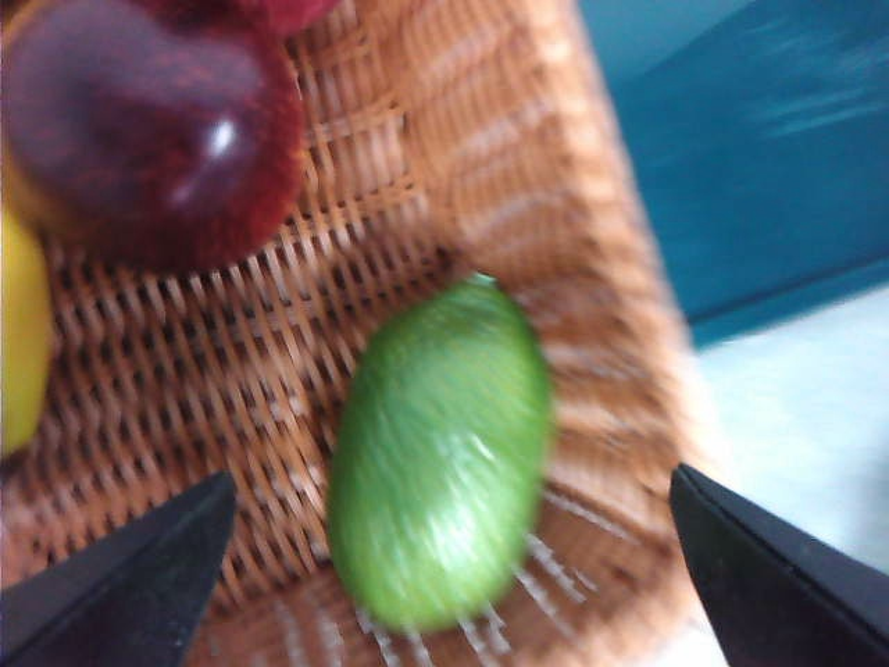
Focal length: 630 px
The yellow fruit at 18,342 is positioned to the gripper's left.
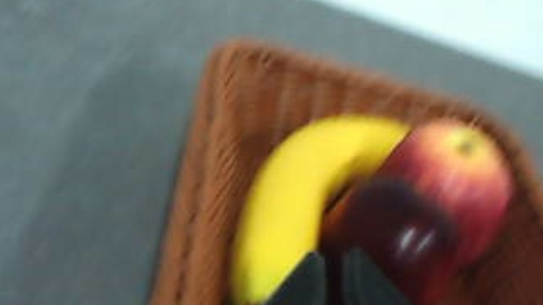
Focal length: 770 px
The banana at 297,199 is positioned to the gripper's left.
